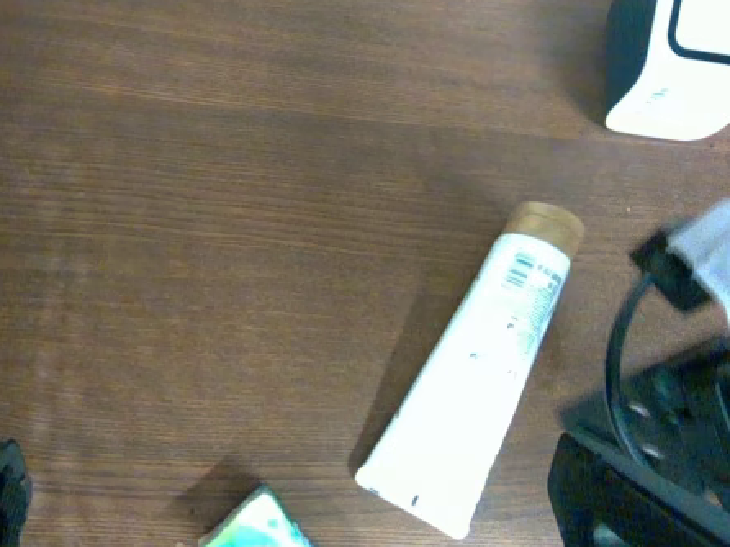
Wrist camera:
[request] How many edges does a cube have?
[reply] Twelve edges
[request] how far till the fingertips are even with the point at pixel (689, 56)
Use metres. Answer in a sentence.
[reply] The forward distance from the fingertips along the approach axis to the point at pixel (689, 56) is 0.316 meters.
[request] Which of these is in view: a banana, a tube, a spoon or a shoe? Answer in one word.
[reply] Tube
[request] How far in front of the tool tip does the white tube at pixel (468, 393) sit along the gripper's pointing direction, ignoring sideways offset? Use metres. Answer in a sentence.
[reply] The forward distance from the fingertips along the approach axis to the white tube at pixel (468, 393) is 0.192 meters.
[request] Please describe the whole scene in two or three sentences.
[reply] A white squeeze tube with a gold-brown cap lies on a dark brown wooden surface. A white and dark object is partly visible in the top right corner, and a small item with a pale green and white face is cut off at the bottom edge. Dark, blurry gripper parts with a black cable come in from the right.
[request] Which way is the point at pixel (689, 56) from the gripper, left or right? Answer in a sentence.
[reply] To bring the tool in line with the point at pixel (689, 56), nudge it right.
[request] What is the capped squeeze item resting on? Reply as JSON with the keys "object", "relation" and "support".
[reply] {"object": "squeeze tube", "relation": "on", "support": "wooden surface"}
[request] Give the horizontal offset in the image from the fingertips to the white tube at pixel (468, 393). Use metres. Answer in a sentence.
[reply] In the left-right direction, the white tube at pixel (468, 393) is displaced from the claw by 0.108 meters to the right.
